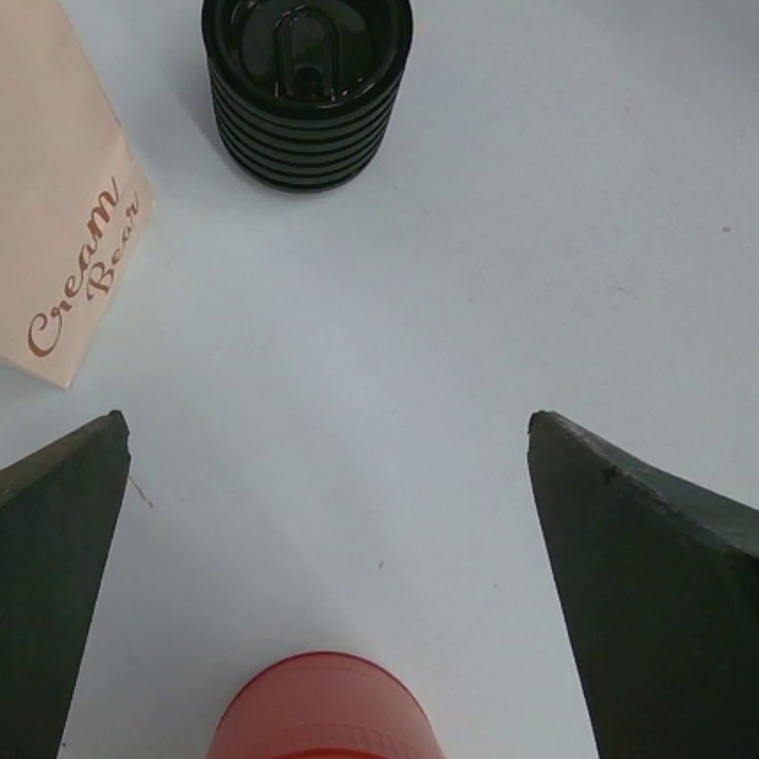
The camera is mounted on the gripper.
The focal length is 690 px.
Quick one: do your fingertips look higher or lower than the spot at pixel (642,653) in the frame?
higher
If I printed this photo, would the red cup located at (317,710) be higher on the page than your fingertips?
no
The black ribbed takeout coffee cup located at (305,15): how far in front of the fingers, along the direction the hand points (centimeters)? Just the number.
22.9
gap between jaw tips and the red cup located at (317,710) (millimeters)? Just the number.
135
